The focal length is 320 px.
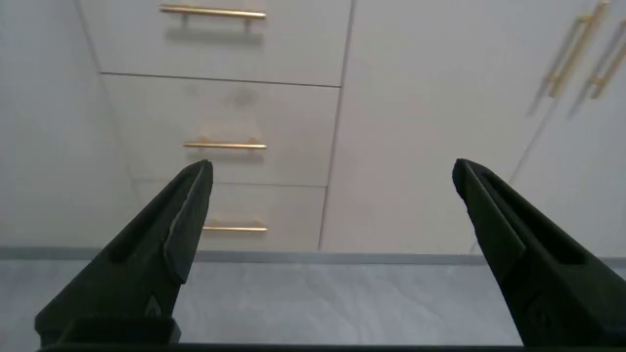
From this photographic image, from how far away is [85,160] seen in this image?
64.8 centimetres

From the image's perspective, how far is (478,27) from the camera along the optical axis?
0.521m

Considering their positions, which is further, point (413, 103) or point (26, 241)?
point (26, 241)

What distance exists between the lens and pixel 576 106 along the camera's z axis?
0.618 m

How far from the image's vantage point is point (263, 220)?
78.7 centimetres

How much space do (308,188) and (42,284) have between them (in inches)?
29.23

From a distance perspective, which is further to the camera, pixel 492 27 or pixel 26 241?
pixel 26 241

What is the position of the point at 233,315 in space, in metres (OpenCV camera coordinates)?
(-0.194, 0.348, 0.785)

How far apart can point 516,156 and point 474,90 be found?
216 mm

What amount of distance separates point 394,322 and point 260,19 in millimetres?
744

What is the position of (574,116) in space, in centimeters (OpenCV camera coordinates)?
(52.3, -11.4, 63.3)

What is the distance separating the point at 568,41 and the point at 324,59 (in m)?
0.416

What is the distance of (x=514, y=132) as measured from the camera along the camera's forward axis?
65.8cm

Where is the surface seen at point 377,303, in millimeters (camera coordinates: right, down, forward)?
(169, 337, 831)

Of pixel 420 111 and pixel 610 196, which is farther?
pixel 610 196

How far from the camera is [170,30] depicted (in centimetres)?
49.6

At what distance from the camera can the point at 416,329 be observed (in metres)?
0.788

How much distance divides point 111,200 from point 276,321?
47.7 cm

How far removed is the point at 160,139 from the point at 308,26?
13.85 inches

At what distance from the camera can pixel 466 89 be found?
0.592m

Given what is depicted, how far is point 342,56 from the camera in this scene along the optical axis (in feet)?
1.767
